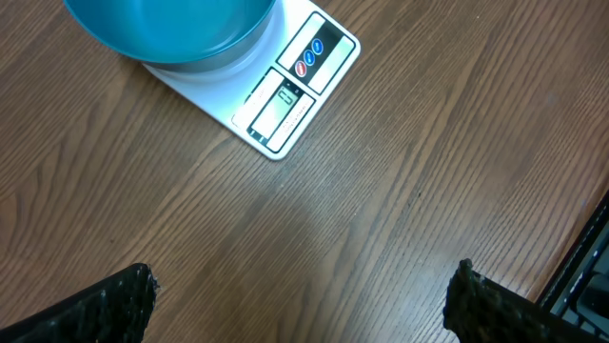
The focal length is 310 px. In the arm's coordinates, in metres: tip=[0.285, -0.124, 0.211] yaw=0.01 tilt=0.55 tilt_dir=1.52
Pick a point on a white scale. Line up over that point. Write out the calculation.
White scale: pixel (263, 94)
Going straight down, the gripper lands at: (295, 226)
Error right in the picture ≈ -0.035 m
Error up in the picture ≈ 0.127 m
Picture right, in the arm's axes = (cos(yaw), sin(yaw)) = (cos(0.01), sin(0.01)) = (1.000, 0.010)
Picture up, in the arm's axes = (-sin(yaw), cos(yaw)) = (-0.010, 1.000)
Move = error right · picture right + error up · picture up = -0.035 · (1.000, 0.010) + 0.127 · (-0.010, 1.000) = (-0.036, 0.127) m
Goal = tip + move = (0.285, -0.124) + (-0.036, 0.127) = (0.249, 0.003) m
Distance to move = √((-0.036)² + 0.127²) = 0.132 m
Lined up before moving (within 0.02 m)? 0.132 ≥ 0.02, so no
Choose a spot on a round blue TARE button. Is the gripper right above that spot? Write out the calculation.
Round blue TARE button: pixel (318, 46)
Going straight down, the gripper lands at: (295, 226)
Error right in the picture ≈ 0.019 m
Error up in the picture ≈ 0.180 m
Picture right, in the arm's axes = (cos(yaw), sin(yaw)) = (cos(0.01), sin(0.01)) = (1.000, 0.010)
Picture up, in the arm's axes = (-sin(yaw), cos(yaw)) = (-0.010, 1.000)
Move = error right · picture right + error up · picture up = 0.019 · (1.000, 0.010) + 0.180 · (-0.010, 1.000) = (0.017, 0.180) m
Goal = tip + move = (0.285, -0.124) + (0.017, 0.180) = (0.302, 0.056) m
Distance to move = √(0.017² + 0.180²) = 0.181 m
Lined up (within 0.02 m)? 0.181 ≥ 0.02, so no
